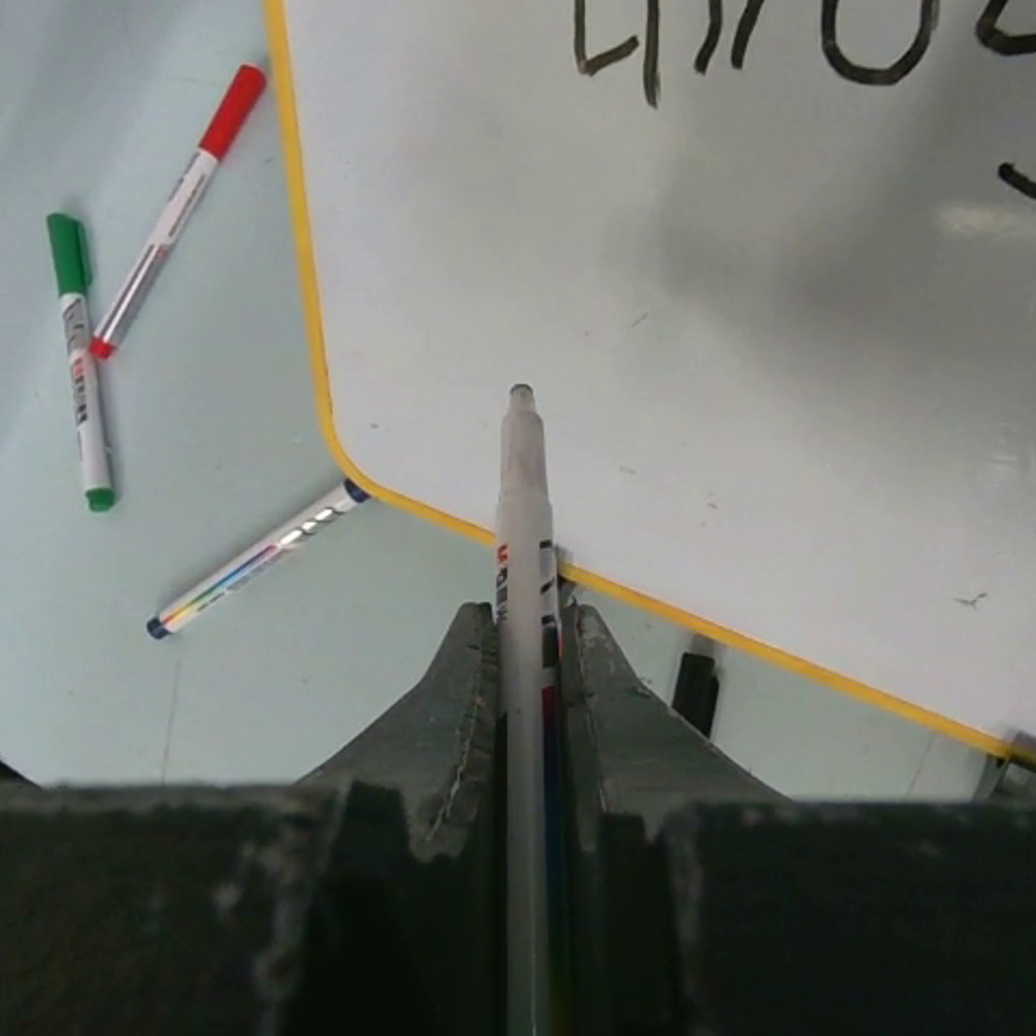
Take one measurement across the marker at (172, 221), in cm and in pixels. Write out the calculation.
Real span ~ 14.1 cm
Endpoints: (99, 356), (256, 68)
Apparent span = sqrt((256 - 99)**2 + (356 - 68)**2) = 328 px
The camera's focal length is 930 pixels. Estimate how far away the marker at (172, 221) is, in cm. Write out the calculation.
Depth = focal length * real span / apparent span = 930 * 14.1 / 328 = 40.0 cm
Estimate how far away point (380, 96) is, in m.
0.23
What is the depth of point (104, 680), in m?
0.38
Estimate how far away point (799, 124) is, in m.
0.19
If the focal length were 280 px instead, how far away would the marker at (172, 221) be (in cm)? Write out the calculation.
Depth = focal length * real span / apparent span = 280 * 14.1 / 328 = 12.0 cm
